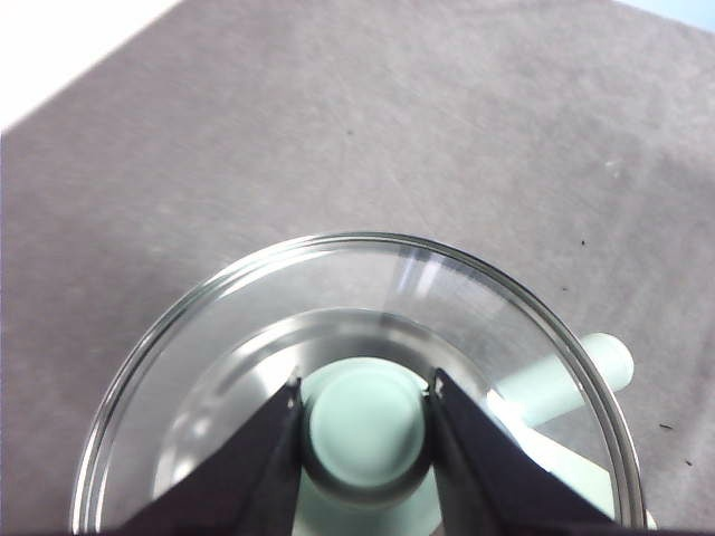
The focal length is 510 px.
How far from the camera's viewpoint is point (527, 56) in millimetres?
577

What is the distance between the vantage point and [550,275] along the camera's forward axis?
1.412 feet

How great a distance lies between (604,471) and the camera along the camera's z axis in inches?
5.97

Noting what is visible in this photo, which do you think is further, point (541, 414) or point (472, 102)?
point (472, 102)

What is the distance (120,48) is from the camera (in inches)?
22.26

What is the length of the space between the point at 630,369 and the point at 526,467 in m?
0.219

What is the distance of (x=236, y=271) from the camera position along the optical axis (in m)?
0.168

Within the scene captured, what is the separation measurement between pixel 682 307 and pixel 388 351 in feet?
1.144

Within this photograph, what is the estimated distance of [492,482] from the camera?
0.076 metres

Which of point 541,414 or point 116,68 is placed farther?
point 116,68

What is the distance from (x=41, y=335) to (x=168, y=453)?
0.994 feet

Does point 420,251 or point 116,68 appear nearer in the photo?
point 420,251

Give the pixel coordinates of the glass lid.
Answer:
(447, 302)

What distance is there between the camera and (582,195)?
474 millimetres

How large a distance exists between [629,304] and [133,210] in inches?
16.98

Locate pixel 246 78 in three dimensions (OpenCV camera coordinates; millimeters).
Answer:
(-128, -204, 546)

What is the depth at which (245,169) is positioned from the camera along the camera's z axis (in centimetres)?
48.2

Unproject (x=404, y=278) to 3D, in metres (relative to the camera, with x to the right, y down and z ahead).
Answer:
(0.015, 0.004, 0.196)
